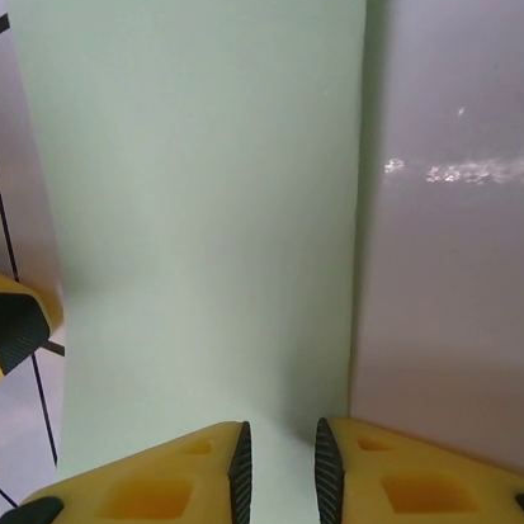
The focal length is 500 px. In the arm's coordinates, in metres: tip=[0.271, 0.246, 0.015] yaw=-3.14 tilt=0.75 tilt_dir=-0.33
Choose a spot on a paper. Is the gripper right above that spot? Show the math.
Paper: at (188, 140)
Spot straight below the gripper: (305, 432)
Error right in the image ≈ -0.027 m
Error up in the image ≈ 0.056 m
Image right, in the arm's axes = (cos(yaw), sin(yaw)) = (cos(-3.14), sin(-3.14)) = (-1.000, -0.002)
Image up, in the arm's axes = (-sin(yaw), cos(yaw)) = (0.002, -1.000)
Move = error right * image right + error up * image up = -0.027 * (-1.000, -0.002) + 0.056 * (0.002, -1.000) = (0.027, -0.056) m
New position = tip + move = (0.271, 0.246) + (0.027, -0.056) = (0.298, 0.190) m
Distance to move = sqrt(0.027^2 + (-0.056)^2) = 0.062 m
Lined up (within 0.02 m)? 0.062 >= 0.02, so no
